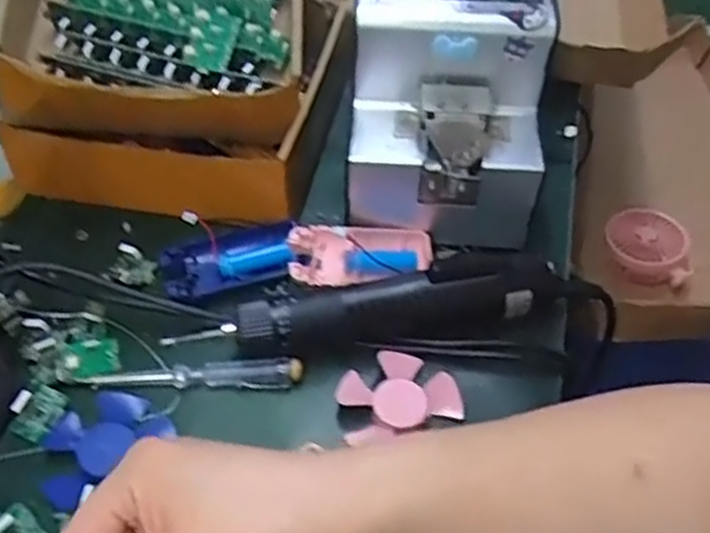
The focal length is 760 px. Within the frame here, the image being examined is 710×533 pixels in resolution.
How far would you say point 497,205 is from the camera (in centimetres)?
49.8

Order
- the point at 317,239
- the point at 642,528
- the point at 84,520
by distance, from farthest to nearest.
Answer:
the point at 317,239 > the point at 642,528 > the point at 84,520

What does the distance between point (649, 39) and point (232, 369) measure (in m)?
1.139

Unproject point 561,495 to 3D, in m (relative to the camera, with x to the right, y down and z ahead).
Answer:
(0.093, 0.103, 0.346)

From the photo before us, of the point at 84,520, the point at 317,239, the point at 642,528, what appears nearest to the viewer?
the point at 84,520

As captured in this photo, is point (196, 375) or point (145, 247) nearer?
point (196, 375)

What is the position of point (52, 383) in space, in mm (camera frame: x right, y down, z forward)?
(-180, 69, 454)

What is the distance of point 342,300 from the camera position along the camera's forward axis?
45.1 centimetres

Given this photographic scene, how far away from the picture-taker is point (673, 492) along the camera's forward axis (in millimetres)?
354

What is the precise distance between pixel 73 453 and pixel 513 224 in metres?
0.307

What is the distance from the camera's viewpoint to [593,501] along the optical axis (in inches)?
13.76

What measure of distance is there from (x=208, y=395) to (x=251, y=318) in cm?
5.3

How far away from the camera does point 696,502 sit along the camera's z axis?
359 millimetres

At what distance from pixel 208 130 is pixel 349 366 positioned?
0.641ft

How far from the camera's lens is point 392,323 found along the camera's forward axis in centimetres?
46.8

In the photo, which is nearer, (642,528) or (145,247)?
(642,528)

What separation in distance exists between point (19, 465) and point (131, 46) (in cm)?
29.0

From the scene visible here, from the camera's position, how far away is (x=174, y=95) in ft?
1.551

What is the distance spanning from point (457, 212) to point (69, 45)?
0.295 meters

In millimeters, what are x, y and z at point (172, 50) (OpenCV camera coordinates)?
(-130, -154, 540)

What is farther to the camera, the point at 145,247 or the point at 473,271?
the point at 145,247

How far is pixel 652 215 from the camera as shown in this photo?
860mm

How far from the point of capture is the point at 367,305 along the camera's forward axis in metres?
0.455
